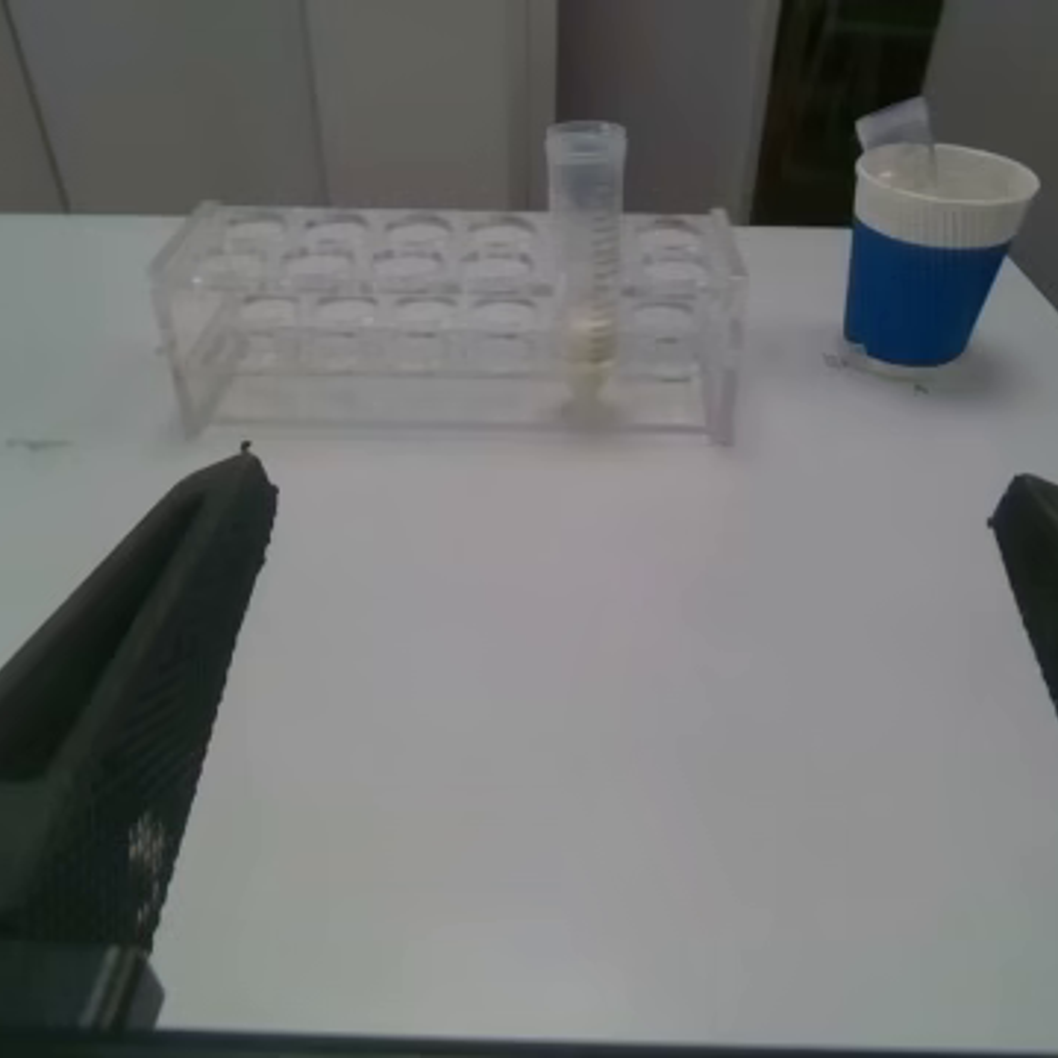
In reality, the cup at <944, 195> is 6 centimetres wide.
